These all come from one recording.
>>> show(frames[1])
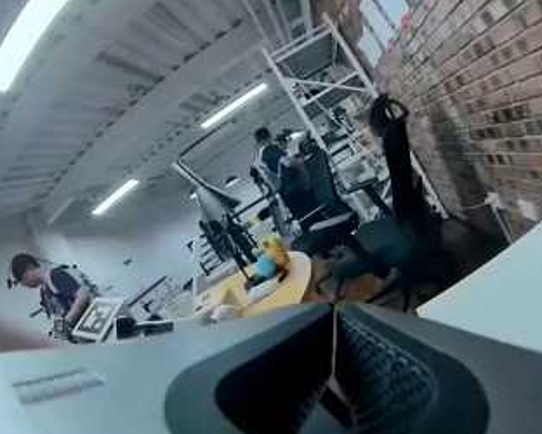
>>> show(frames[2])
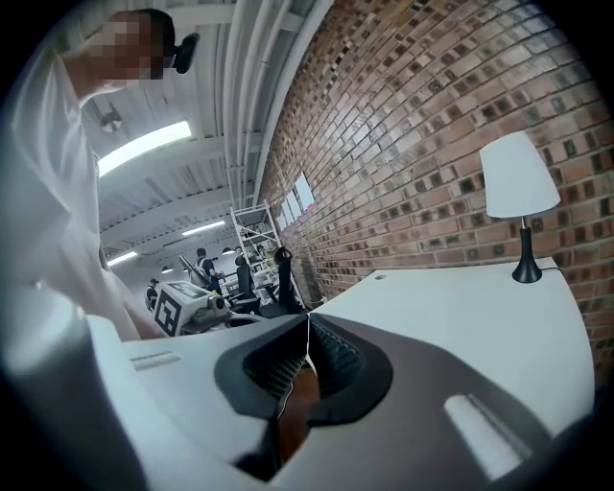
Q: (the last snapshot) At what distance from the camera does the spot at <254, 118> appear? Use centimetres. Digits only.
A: 132
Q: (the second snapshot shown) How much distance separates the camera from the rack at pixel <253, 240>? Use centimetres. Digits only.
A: 242
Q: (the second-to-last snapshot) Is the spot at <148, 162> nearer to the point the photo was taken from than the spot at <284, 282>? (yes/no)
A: no
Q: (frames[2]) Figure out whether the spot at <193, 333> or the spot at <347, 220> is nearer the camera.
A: spot at <193, 333>
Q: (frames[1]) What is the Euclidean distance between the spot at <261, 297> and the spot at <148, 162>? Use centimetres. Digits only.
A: 449
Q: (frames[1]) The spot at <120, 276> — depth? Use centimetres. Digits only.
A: 426
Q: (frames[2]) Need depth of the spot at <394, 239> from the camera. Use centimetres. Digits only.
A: 67
